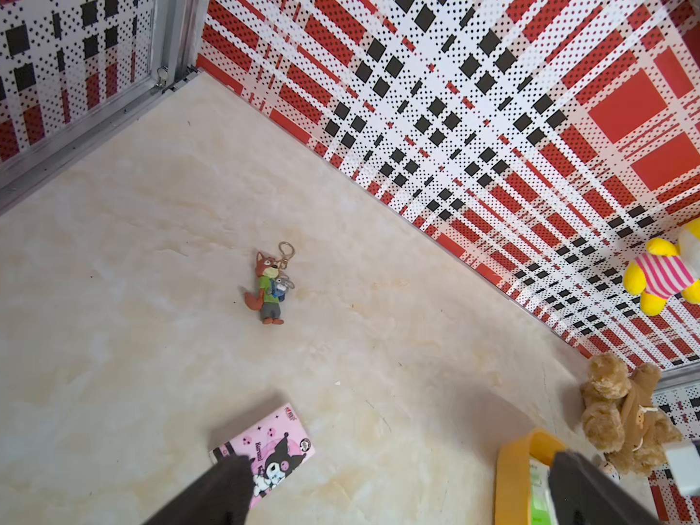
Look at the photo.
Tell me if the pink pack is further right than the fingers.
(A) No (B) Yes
(A) No

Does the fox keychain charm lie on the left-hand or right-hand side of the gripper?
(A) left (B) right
(A) left

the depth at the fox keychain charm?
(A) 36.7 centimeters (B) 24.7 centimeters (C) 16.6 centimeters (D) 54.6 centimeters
(A) 36.7 centimeters

